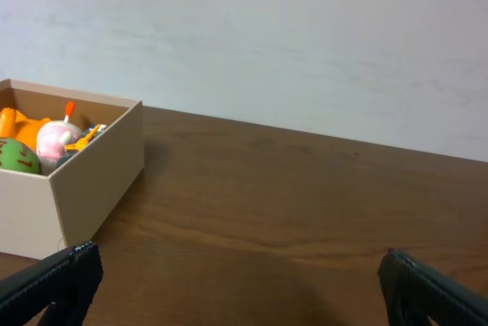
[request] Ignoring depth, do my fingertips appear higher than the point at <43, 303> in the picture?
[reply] Yes.
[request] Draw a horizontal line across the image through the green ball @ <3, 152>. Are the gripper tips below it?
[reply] Yes.
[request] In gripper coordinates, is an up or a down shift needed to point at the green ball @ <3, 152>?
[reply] Down.
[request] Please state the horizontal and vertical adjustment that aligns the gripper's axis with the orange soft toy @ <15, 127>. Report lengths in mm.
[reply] 271 mm left, then 41 mm down.
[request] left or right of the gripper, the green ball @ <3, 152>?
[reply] Left.
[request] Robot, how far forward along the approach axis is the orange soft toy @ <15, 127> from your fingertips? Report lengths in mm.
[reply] 267 mm.
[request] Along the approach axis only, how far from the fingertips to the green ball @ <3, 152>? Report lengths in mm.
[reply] 171 mm.
